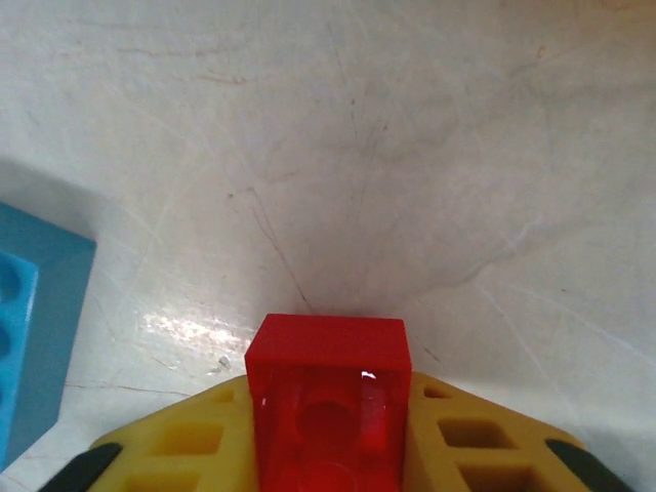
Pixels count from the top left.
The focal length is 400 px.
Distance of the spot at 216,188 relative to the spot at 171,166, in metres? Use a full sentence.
A string stretched from the spot at 171,166 to the spot at 216,188 would measure 0.012 m.
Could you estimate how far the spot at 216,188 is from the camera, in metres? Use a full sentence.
The depth of the spot at 216,188 is 0.095 m.
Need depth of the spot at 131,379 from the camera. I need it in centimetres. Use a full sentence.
The spot at 131,379 appears at a camera distance of 11.4 cm.
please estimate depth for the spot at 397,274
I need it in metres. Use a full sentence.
Seen from the camera, the spot at 397,274 lies at a depth of 0.096 m.
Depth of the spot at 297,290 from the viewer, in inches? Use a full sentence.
In this image, the depth of the spot at 297,290 is roughly 3.9 in.
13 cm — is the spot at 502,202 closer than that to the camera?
Yes
